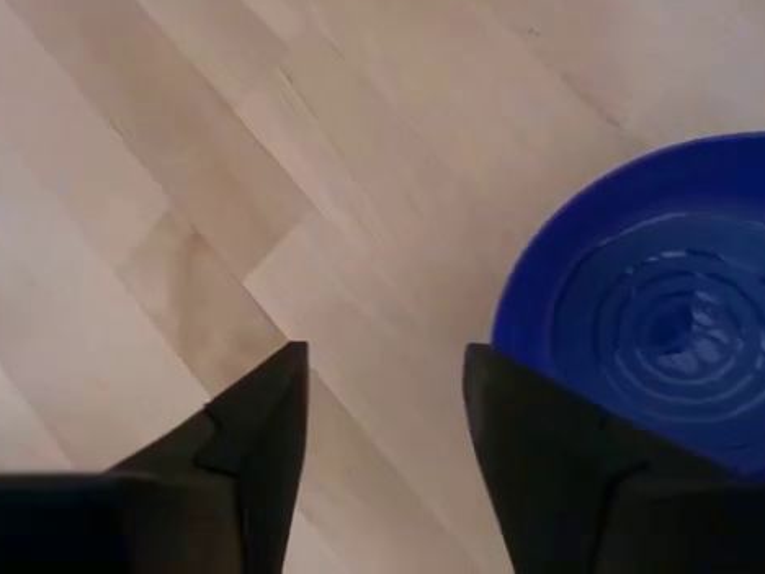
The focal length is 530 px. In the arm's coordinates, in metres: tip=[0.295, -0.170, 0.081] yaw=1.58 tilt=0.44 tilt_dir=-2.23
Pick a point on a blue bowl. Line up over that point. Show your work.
Blue bowl: at (680, 306)
Where the gripper would land: (459, 304)
Offset right in the picture ~ 0.073 m
Offset up in the picture ~ 0.003 m
Picture right, in the arm's axes = (cos(yaw), sin(yaw)) = (cos(1.58), sin(1.58)) = (-0.009, 1.000)
Picture up, in the arm's axes = (-sin(yaw), cos(yaw)) = (-1.000, -0.009)
Move = offset right * picture right + offset up * picture up = 0.073 * (-0.009, 1.000) + 0.003 * (-1.000, -0.009) = (-0.004, 0.073) m
Goal = tip + move = (0.295, -0.170) + (-0.004, 0.073) = (0.291, -0.097) m
Length of the move = sqrt((-0.004)**2 + 0.073**2) = 0.073 m
Lined up already (within 0.02 m)? 0.073 >= 0.02, so no
